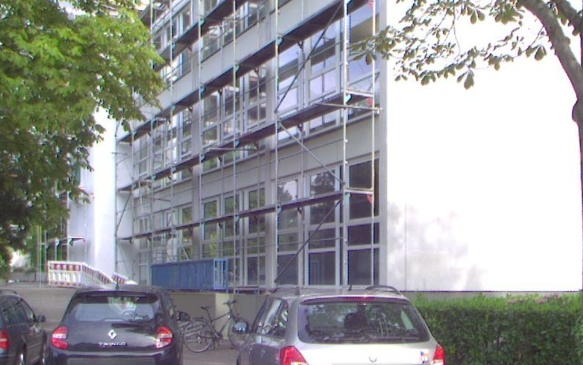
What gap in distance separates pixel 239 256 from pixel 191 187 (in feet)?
15.2

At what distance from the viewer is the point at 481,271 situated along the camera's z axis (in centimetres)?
1635

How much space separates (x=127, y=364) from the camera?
8.68 meters

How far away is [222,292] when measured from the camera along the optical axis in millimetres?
22295

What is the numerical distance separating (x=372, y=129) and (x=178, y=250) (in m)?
12.8

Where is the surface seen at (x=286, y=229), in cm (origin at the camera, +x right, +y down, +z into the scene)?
(-12, 123, 1946)

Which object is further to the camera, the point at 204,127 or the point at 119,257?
the point at 119,257

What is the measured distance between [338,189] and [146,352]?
9.19m

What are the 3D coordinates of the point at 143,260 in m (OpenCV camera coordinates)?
(-6.42, 3.27, 31.32)

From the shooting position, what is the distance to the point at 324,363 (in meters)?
5.90

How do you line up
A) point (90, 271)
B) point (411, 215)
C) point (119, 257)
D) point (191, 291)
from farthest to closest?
point (119, 257), point (90, 271), point (191, 291), point (411, 215)

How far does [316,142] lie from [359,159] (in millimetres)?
1921

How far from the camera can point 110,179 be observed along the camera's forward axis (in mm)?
31175

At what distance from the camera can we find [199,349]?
15.9 meters

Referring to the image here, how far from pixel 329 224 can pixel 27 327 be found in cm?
808

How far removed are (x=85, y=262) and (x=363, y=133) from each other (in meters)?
16.6

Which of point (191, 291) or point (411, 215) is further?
point (191, 291)

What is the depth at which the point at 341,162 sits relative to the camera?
17.2 m

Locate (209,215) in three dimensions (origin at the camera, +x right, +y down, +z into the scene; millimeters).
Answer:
(-2811, 1113, 25060)

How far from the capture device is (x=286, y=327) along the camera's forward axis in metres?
6.39

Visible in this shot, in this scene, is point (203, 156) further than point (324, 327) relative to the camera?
Yes

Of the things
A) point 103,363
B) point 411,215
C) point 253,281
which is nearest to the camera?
point 103,363

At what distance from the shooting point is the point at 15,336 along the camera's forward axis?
10565mm
